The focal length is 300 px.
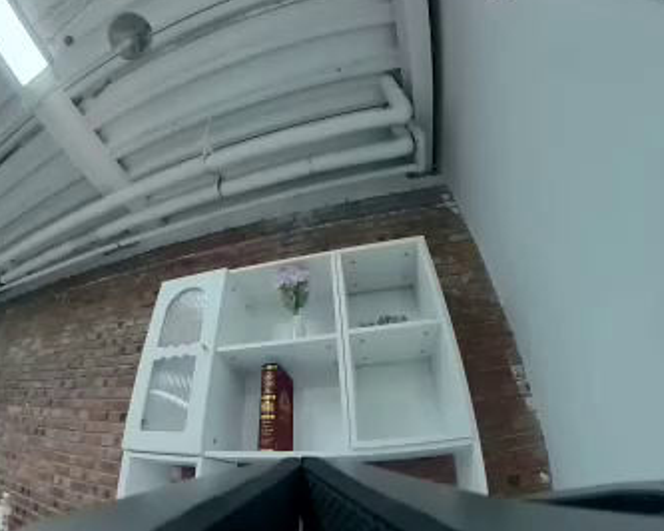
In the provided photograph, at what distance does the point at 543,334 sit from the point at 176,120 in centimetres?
199.7

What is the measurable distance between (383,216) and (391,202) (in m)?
0.12

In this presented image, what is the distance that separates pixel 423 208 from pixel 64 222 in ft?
7.06

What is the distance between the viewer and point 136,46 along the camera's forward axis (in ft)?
3.00

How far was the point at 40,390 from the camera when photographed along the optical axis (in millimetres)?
1274

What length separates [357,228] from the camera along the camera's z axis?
1.52 meters

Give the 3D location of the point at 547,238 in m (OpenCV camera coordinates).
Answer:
(0.608, -0.089, 0.779)

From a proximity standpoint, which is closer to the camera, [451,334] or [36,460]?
[451,334]

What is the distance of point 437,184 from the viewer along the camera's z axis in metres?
1.61

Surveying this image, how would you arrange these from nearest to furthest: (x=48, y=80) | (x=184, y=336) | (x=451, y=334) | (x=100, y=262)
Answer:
(x=451, y=334), (x=184, y=336), (x=48, y=80), (x=100, y=262)

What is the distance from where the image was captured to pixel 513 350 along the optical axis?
3.234 ft

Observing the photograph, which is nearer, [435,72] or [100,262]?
[435,72]

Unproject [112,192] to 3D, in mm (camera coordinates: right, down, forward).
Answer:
(-1377, -508, 1627)

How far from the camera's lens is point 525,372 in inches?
36.68

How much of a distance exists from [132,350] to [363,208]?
4.719 feet

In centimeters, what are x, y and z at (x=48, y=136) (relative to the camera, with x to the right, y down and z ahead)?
(-180.1, -92.3, 142.7)

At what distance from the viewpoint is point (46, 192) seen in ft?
5.60

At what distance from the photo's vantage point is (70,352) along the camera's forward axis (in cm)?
140.6

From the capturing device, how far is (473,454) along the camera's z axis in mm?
582

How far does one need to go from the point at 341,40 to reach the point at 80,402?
7.616 feet

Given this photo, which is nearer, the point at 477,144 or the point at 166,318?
the point at 166,318

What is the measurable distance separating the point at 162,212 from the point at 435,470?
5.795 feet

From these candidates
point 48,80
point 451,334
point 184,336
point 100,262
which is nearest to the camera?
point 451,334
